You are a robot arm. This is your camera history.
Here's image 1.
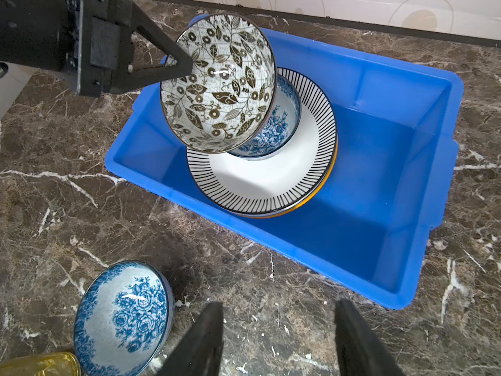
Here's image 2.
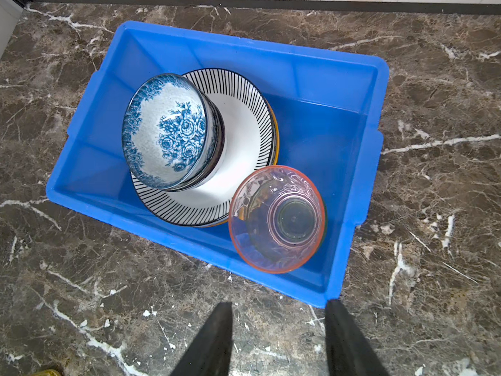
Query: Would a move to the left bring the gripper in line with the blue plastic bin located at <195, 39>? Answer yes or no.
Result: yes
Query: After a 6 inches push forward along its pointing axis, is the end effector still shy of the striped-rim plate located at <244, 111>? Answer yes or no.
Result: yes
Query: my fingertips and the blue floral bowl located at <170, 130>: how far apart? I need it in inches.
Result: about 10.9 inches
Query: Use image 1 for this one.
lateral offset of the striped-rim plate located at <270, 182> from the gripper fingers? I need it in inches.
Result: 0.3 inches to the left
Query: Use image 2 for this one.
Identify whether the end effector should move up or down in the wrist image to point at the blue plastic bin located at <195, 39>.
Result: up
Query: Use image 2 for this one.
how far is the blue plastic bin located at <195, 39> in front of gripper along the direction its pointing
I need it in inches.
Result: about 11.3 inches
